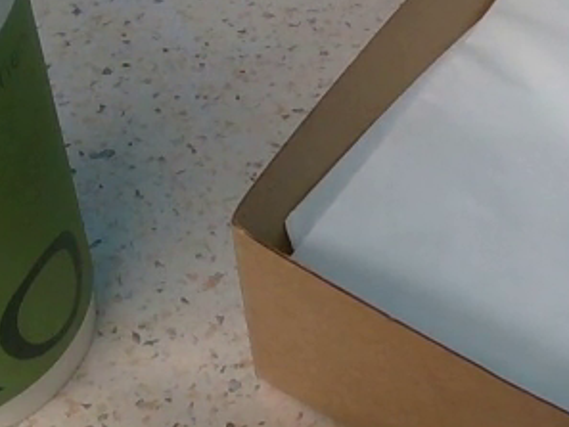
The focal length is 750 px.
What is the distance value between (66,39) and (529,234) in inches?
6.92

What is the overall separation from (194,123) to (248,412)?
10.1cm

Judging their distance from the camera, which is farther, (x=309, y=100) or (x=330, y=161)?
(x=309, y=100)

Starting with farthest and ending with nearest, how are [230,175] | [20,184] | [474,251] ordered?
[230,175], [474,251], [20,184]

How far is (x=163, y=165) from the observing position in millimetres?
230

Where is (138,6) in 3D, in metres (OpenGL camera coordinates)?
(-0.051, 0.074, -0.283)

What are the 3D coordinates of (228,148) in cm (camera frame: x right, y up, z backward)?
(-1.6, 2.0, -23.4)

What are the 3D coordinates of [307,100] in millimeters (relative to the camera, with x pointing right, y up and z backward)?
(8, 37, -247)

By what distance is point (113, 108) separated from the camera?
0.25 m

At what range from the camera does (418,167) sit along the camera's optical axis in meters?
0.19

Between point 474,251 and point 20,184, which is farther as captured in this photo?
point 474,251

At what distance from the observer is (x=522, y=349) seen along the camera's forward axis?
0.16 meters

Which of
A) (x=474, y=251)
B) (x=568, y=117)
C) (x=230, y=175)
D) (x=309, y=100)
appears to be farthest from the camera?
(x=309, y=100)

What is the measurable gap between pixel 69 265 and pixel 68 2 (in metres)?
0.15

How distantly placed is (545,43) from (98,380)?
0.16 m

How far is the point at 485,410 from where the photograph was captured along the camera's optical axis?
0.12 metres

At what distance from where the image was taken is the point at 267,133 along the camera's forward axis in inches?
9.38

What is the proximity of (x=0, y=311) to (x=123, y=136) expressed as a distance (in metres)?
0.10

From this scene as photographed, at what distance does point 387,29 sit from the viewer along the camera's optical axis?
180mm

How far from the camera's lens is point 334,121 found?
0.17 m

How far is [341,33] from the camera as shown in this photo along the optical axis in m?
0.27

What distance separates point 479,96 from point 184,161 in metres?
0.09

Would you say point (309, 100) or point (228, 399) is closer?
point (228, 399)
